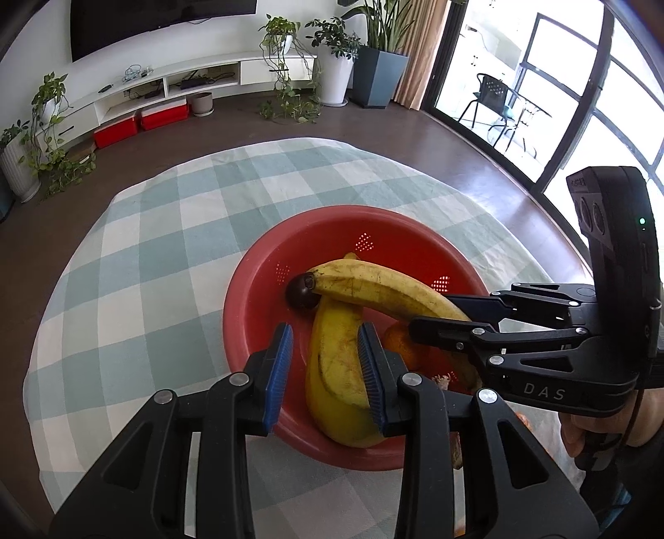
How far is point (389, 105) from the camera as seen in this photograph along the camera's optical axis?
1.99 meters

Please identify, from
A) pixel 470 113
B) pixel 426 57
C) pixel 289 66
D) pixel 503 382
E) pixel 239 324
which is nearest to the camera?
pixel 503 382

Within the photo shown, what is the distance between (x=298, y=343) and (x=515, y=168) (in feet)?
7.45

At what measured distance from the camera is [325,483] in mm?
128

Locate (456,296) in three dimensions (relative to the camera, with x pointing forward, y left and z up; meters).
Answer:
(0.166, -0.096, -0.023)

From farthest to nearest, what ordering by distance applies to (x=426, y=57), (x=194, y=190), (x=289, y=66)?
(x=426, y=57) → (x=289, y=66) → (x=194, y=190)

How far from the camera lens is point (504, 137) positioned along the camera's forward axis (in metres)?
1.90

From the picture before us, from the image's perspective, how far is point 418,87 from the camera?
181.2 cm

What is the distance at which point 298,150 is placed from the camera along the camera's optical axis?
35.8 cm

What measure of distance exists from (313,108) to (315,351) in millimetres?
1772

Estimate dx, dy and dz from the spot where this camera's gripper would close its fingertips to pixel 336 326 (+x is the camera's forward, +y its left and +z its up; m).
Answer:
(0.026, -0.008, -0.003)

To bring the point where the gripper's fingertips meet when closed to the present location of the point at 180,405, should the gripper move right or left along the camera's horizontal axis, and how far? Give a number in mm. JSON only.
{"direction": "left", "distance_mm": 47}

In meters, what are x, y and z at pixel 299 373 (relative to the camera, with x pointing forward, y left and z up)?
(0.167, 0.017, -0.076)

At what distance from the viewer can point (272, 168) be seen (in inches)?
12.61

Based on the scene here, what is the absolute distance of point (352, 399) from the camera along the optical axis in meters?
0.11

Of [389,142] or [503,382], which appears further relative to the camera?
[389,142]

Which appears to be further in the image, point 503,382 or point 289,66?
point 289,66

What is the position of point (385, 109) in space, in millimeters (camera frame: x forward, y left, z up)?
(1898, -543, 1363)

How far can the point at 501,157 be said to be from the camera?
1.64 m

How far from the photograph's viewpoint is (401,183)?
1.129 ft

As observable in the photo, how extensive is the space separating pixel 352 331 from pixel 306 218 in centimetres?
9.3

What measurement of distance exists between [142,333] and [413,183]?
380 mm

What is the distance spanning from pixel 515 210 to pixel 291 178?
1.66 meters

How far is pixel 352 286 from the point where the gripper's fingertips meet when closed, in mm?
36

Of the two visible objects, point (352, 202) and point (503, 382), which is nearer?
point (503, 382)

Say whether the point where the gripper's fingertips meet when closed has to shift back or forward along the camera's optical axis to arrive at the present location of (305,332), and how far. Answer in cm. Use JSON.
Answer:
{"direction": "forward", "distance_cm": 6.2}

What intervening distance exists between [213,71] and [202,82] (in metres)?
0.17
